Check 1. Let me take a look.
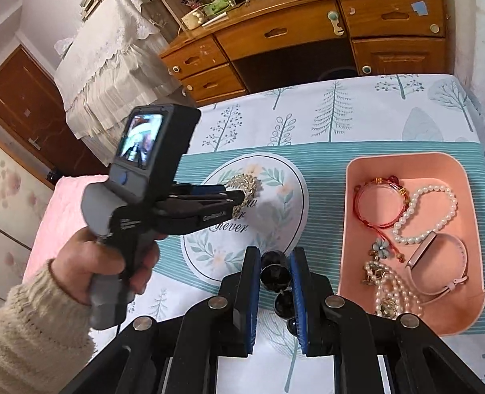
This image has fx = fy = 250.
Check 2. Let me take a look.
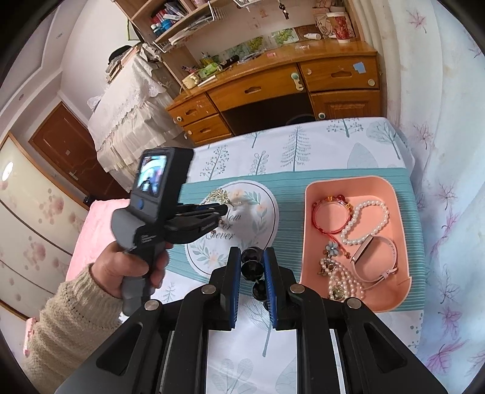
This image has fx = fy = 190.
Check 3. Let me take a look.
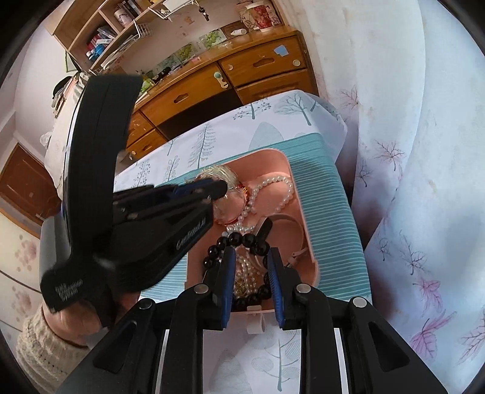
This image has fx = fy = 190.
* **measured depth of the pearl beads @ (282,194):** 0.231 m.
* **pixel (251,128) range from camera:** 0.325 m.
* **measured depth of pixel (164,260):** 0.084 m.
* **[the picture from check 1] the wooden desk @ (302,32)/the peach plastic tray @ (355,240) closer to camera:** The peach plastic tray.
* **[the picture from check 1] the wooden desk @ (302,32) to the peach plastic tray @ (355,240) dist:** 0.780 m.
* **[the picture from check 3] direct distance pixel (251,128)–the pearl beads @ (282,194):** 0.166 m.
